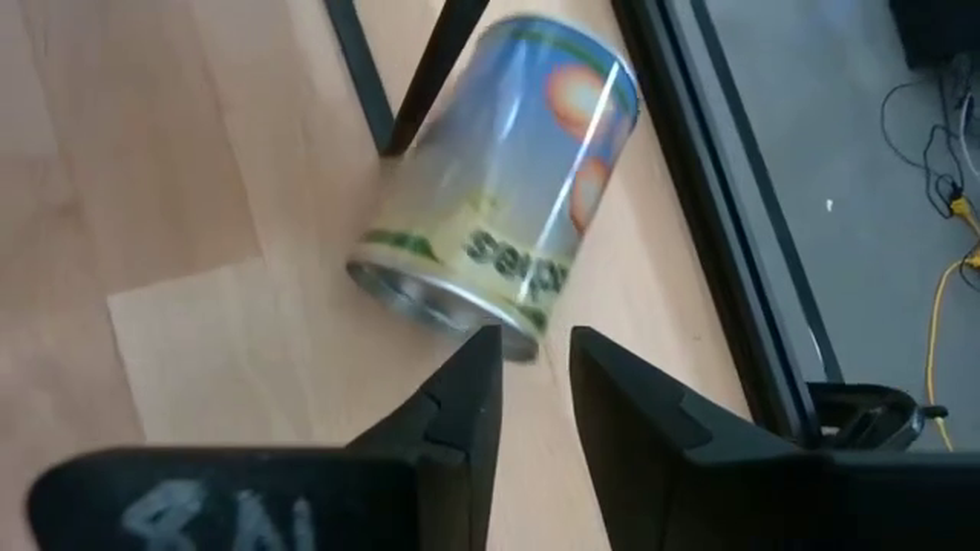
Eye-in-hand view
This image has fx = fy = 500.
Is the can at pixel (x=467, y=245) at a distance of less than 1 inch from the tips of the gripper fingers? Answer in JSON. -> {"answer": false}
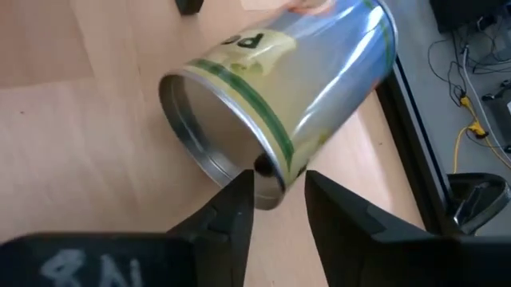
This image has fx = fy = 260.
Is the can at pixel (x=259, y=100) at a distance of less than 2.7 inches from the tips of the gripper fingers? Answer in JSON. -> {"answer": true}
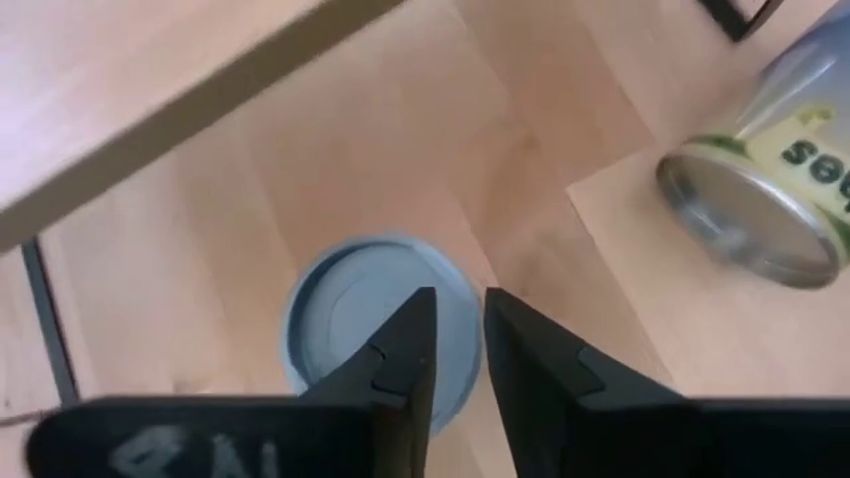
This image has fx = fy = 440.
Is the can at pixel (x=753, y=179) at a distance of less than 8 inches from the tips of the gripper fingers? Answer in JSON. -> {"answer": true}
